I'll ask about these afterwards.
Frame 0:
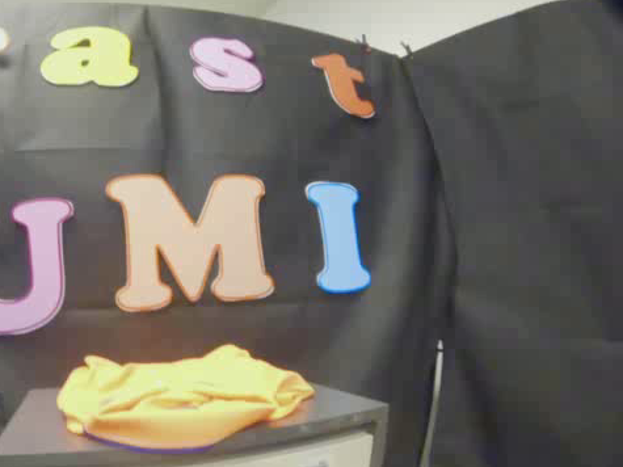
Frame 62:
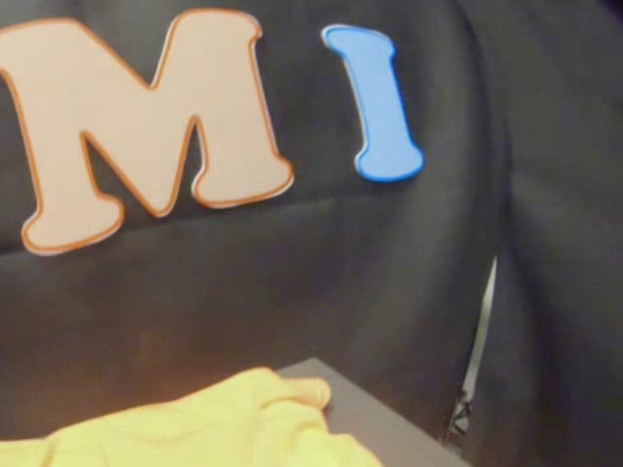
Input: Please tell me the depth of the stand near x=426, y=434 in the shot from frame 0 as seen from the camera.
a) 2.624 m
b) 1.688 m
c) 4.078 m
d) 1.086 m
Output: d
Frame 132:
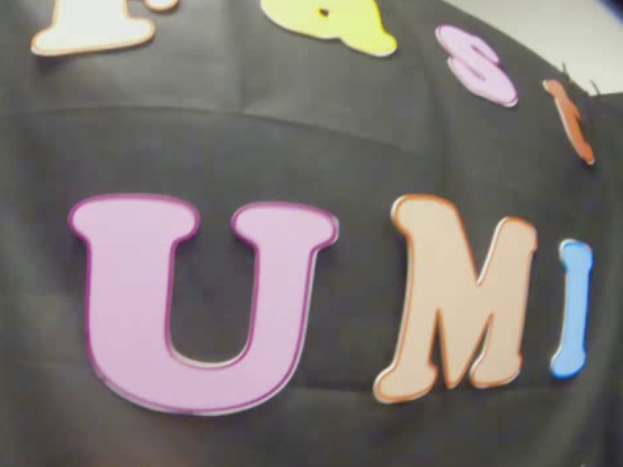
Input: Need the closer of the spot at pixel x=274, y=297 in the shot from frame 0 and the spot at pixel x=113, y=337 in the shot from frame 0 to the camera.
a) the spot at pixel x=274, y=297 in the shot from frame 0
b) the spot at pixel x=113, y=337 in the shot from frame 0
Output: b
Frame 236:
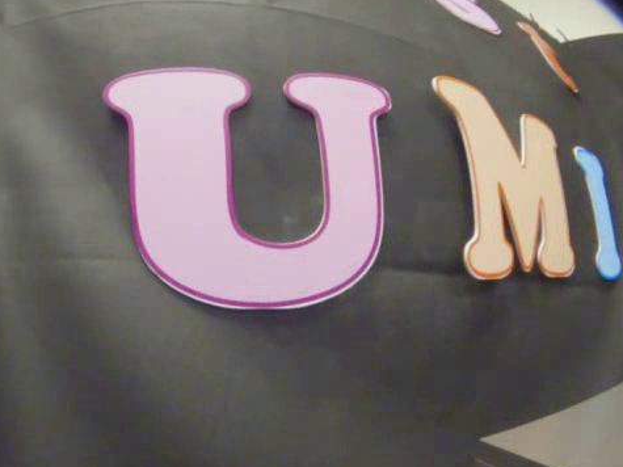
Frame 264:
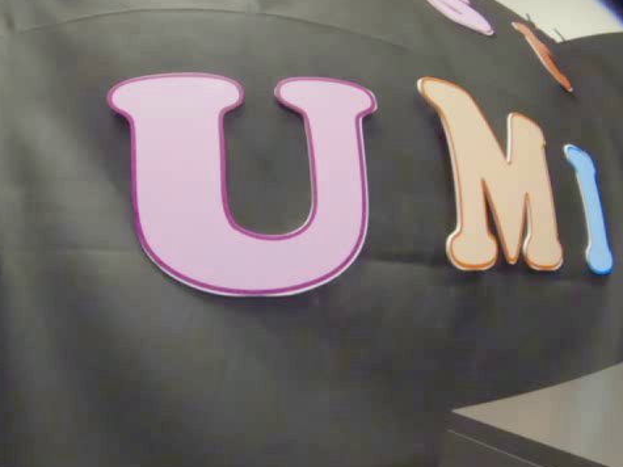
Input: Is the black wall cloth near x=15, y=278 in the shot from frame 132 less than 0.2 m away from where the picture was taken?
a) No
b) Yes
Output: a
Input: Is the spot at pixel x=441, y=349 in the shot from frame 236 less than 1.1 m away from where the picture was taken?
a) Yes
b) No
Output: a
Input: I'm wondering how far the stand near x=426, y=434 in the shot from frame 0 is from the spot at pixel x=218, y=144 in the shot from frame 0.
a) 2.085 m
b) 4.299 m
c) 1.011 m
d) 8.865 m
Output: c
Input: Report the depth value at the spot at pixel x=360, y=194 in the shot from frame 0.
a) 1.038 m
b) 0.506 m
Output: a
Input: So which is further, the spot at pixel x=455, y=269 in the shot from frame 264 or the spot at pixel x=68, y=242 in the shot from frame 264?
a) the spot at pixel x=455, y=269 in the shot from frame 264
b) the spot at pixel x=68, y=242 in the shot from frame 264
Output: a
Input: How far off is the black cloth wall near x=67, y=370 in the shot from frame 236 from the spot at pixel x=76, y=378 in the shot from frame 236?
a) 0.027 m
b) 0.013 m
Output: b
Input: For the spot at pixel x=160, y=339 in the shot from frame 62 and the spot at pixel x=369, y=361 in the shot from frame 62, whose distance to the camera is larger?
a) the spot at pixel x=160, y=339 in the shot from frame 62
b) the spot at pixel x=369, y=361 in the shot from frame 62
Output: b
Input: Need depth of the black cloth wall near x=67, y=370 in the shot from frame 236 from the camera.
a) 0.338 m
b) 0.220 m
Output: a
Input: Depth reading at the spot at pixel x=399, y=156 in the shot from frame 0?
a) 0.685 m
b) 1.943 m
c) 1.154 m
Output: c
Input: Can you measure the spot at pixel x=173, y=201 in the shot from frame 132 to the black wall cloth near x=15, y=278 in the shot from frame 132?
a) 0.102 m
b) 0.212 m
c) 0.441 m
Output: b
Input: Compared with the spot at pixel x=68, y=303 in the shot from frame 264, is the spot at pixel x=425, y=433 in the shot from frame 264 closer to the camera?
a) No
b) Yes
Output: a
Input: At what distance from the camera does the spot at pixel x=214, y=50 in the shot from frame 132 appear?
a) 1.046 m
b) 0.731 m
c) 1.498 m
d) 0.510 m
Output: d
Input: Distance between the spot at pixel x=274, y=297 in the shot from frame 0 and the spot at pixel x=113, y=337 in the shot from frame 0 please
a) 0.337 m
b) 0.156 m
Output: a
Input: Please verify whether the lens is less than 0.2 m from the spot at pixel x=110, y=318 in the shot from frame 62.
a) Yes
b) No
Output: b
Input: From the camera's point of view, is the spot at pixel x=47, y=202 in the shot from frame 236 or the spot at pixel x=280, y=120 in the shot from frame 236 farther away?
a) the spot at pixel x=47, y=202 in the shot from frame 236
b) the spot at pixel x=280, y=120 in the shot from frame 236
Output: b
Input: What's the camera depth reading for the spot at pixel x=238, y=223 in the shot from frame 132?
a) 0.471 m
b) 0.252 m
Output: a
